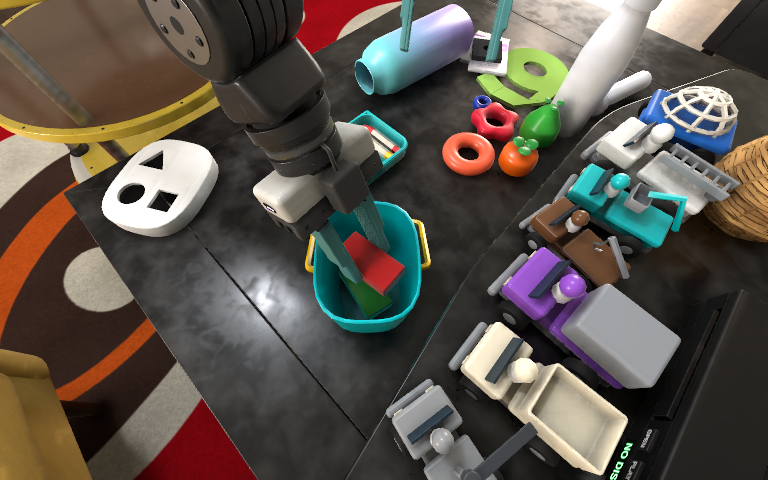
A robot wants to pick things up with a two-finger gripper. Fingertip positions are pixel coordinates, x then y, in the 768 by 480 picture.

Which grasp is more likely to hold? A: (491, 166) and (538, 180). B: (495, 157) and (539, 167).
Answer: B

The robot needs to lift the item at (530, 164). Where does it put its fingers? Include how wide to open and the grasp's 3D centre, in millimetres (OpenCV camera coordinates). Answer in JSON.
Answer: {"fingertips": [[494, 154], [540, 167]], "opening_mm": 78, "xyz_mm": [225, -133, 545]}

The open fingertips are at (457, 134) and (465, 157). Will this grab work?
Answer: Yes

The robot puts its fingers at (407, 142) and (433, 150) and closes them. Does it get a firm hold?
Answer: No

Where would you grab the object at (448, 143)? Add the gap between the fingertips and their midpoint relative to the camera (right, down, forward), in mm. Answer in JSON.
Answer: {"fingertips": [[441, 174], [466, 157]], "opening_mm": 61, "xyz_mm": [124, -131, 570]}

